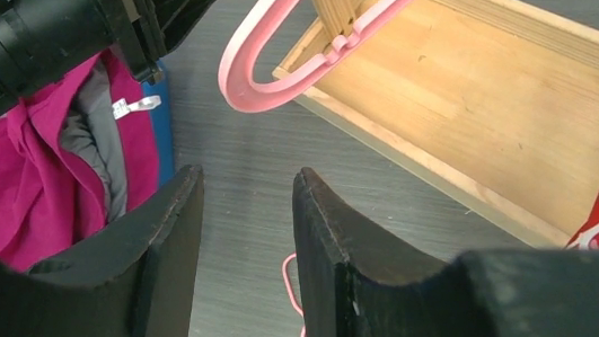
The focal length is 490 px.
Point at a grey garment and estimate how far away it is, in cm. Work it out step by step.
Location: (89, 139)
Opposite edges: (64, 149), (120, 138)
Apparent span = √((120 − 64)² + (149 − 138)²) = 57 px
True span ≈ 5.8 cm
Distance from the camera = focal length × true span / apparent span = 490 × 5.8 / 57 = 49.9 cm
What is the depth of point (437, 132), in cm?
59.4
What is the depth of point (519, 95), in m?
0.58
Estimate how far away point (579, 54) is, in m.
0.56
